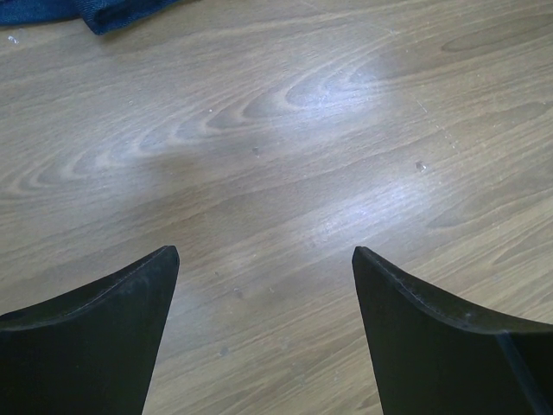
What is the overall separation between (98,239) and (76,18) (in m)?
0.144

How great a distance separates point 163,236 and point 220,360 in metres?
0.111

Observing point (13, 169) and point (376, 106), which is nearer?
point (13, 169)

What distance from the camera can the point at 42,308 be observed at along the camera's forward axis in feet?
0.265

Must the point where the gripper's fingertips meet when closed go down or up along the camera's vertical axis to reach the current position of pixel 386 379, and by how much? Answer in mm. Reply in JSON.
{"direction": "down", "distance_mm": 34}

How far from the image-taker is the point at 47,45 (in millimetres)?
211

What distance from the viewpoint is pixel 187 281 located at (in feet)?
0.838

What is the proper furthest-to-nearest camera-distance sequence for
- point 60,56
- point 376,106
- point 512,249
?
point 512,249 → point 376,106 → point 60,56

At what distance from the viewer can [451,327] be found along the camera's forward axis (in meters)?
0.066

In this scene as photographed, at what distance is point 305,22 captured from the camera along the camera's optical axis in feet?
0.843

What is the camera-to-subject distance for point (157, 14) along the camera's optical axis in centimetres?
22.7

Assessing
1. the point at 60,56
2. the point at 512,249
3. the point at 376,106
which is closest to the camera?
the point at 60,56

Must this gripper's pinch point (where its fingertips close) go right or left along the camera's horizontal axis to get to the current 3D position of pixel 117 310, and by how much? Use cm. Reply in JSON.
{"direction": "left", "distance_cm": 4.0}

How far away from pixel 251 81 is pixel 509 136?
0.260m

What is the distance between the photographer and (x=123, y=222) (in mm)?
237

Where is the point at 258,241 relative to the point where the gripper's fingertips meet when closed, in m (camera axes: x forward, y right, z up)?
(0.119, -0.009, -0.005)

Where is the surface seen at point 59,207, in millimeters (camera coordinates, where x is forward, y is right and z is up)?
(224, -147, 2)

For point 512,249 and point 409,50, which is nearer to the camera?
point 409,50

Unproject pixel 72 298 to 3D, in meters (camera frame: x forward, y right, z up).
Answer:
(0.088, -0.054, -0.023)

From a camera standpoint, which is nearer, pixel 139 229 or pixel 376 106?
pixel 139 229

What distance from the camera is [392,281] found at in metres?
0.102

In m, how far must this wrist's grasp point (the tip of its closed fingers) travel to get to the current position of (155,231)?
0.126

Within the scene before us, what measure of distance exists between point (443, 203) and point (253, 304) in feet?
0.649

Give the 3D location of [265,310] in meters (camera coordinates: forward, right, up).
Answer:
(0.277, -0.011, -0.081)

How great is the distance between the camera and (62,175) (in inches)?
8.77

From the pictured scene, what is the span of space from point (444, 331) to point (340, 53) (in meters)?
0.250

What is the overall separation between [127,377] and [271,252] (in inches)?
6.92
